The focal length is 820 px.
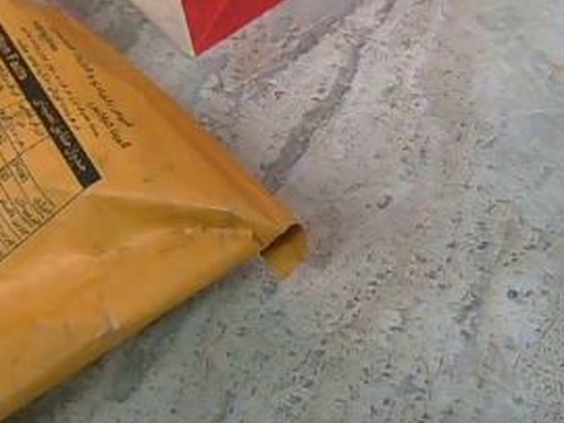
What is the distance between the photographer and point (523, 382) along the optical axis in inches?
5.36

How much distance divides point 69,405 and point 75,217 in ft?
0.109

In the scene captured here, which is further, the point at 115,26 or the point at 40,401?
the point at 115,26

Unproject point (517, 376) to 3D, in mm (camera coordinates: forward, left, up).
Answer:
(137, -39, -27)

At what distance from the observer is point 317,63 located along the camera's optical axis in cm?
18.4

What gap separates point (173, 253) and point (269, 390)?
0.093 feet

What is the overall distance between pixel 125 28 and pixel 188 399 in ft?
0.320

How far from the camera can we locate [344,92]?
178 millimetres

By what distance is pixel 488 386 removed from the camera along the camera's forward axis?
136 millimetres

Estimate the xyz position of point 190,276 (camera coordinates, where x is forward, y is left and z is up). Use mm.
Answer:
(134, 15, -10)

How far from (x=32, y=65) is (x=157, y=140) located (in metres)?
0.028

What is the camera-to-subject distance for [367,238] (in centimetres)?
15.5

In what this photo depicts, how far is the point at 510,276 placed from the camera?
0.147 meters

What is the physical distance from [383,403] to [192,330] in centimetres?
3.6

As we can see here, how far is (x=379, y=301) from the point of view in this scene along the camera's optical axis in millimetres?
148

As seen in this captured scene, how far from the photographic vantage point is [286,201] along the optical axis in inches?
6.41

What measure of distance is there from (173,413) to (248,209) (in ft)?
0.118

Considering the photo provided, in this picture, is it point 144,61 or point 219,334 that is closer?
point 219,334

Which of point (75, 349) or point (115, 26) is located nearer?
point (75, 349)

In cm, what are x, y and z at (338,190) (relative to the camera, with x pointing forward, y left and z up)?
(16.2, -1.1, 0.4)

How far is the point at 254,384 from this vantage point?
141 mm
